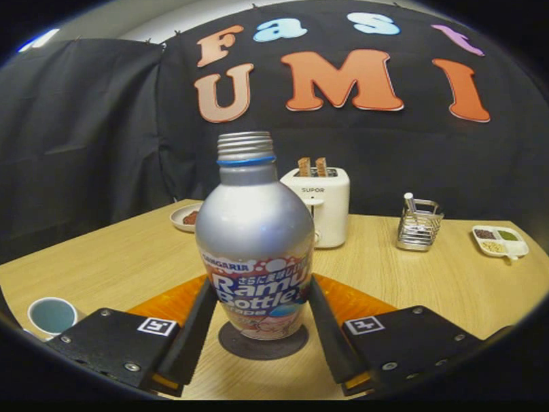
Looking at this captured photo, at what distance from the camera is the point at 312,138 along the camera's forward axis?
779 millimetres

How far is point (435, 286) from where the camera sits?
26.0 cm

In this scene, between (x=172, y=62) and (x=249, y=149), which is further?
(x=172, y=62)

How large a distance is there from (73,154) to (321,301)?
3.203 ft

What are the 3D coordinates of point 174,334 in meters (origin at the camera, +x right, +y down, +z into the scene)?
(-0.040, 0.062, 0.070)

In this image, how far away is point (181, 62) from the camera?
2.810 feet

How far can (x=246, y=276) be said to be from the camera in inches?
4.18

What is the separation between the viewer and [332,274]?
0.351 metres

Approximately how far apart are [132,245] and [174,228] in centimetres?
15.2

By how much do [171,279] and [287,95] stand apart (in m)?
0.787

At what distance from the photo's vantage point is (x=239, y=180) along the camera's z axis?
106 millimetres

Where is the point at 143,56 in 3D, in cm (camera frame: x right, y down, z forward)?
(-66.2, -89.9, 74.5)

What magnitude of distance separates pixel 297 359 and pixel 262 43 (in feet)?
3.543

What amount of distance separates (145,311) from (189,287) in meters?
0.038

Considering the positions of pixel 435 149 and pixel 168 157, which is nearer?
pixel 435 149

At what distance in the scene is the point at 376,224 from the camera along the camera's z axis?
21.00 inches

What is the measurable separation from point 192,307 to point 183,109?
112.6 cm

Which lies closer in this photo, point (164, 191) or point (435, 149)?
point (435, 149)

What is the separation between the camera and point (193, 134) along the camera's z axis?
3.346 ft

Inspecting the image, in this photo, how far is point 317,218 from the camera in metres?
0.419

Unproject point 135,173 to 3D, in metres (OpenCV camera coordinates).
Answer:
(-0.620, -0.165, 0.850)

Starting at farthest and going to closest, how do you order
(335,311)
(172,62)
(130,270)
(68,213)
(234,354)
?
1. (172,62)
2. (68,213)
3. (130,270)
4. (234,354)
5. (335,311)

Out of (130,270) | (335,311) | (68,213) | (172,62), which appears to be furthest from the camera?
(172,62)
